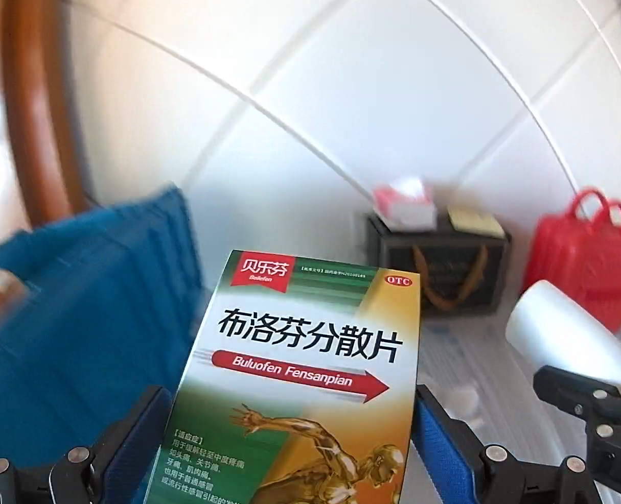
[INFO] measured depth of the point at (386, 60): 53.1 centimetres
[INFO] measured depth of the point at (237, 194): 65.1 centimetres
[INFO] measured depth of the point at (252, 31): 51.5 centimetres
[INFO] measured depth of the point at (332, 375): 10.2 centimetres
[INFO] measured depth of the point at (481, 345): 50.3 centimetres
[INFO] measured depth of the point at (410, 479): 29.5 centimetres
